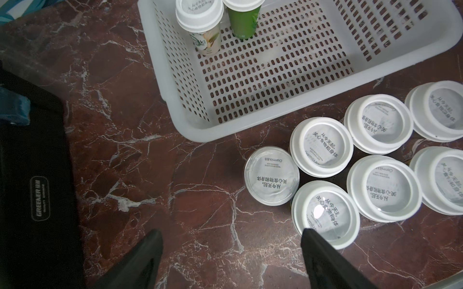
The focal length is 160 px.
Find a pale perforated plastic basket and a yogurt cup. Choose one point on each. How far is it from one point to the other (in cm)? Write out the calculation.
Pale perforated plastic basket: at (322, 46), depth ~ 29.7 cm
Yogurt cup: at (270, 167), depth ~ 21.7 cm
Gap across the image ~ 22.8 cm
Depth gap = 29.7 - 21.7 = 8.0 cm
Total distance = sqrt(gap across the image**2 + depth gap**2) = sqrt(22.8**2 + 8.0**2) = 24.2 cm
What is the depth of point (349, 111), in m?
0.210
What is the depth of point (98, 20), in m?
0.348
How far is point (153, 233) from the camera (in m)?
0.087
